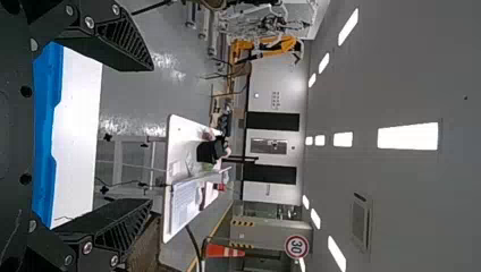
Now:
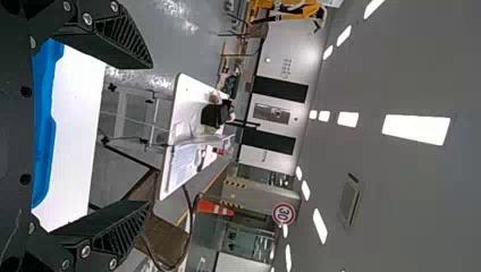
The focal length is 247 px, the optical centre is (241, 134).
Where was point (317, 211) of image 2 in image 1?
[330, 238]
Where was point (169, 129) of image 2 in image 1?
[166, 169]
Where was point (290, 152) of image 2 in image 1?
[294, 182]
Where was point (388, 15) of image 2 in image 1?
[359, 39]
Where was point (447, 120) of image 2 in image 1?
[435, 125]
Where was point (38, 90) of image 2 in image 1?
[38, 130]
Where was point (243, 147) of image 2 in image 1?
[245, 184]
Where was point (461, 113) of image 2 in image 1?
[447, 116]
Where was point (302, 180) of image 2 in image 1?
[310, 209]
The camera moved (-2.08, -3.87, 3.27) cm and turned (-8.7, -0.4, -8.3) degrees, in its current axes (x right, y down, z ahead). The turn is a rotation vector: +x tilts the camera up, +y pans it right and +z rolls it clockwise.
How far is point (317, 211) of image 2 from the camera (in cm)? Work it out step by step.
In image 1: (330, 238)
Lens distortion: small
Without the rotation = (330, 238) rotated by (8.7, 0.4, 8.3) degrees = (315, 208)
Shift in y = 208 - 211 = -3 px, too small to triangulate
Estimated depth ≈ 572.8 cm
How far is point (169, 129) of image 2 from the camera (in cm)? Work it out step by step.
In image 1: (166, 169)
Lens distortion: small
Without the rotation = (166, 169) rotated by (8.7, 0.4, 8.3) degrees = (167, 120)
Shift in y = 120 - 129 = -9 px, too small to triangulate
Estimated depth ≈ 107.8 cm
